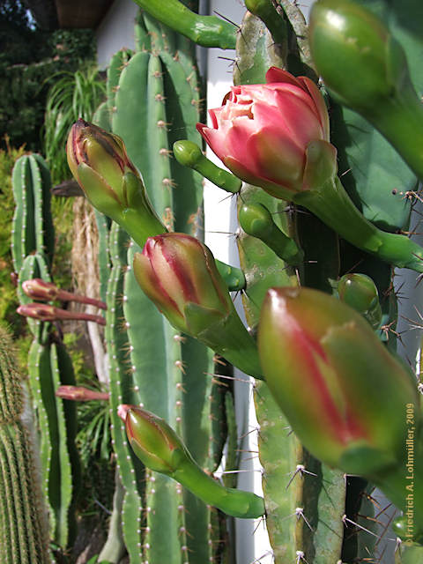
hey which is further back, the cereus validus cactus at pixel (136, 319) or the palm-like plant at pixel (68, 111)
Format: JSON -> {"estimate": "palm-like plant"}
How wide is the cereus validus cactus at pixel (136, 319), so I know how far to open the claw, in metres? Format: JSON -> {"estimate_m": 0.179}
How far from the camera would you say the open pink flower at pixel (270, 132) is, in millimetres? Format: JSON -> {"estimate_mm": 566}
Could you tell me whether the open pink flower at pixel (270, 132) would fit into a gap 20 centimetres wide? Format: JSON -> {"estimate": true}
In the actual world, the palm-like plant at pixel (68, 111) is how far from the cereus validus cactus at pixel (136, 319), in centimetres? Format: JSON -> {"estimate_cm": 237.4}
